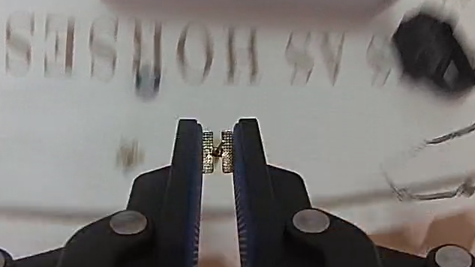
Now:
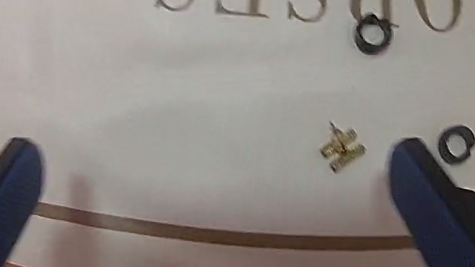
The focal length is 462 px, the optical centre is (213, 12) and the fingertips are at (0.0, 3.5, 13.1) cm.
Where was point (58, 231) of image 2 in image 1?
out of view
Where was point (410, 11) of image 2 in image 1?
[174, 67]
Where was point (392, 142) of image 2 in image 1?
[164, 156]
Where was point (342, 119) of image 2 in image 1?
[128, 139]
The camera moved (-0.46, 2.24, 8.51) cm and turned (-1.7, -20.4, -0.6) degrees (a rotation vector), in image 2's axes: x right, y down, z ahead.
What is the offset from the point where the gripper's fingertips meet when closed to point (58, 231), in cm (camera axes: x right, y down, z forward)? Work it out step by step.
Match in image 1: out of view, so can't triangulate
Depth by eye ≈ 13.6 cm
Right of the camera ≈ -5.2 cm
Down from the camera ≈ 7.3 cm
From the fingertips = (right, down, depth) - fingertips = (-5.2, 7.3, 13.6) - (0.0, 3.5, 13.1) = (-5.2, 3.8, 0.5) cm
Is that point where the fingertips would close? no
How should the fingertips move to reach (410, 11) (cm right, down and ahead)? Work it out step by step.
Match in image 1: (174, 67)
Lens distortion: too large to triangulate
Depth by eye ≈ 15.7 cm
Right of the camera ≈ 7.2 cm
Down from the camera ≈ 0.0 cm
From the fingertips = (right, down, depth) - fingertips = (7.2, 0.0, 15.7) - (0.0, 3.5, 13.1) = (7.2, -3.5, 2.6) cm
Is that point where the fingertips would close? no
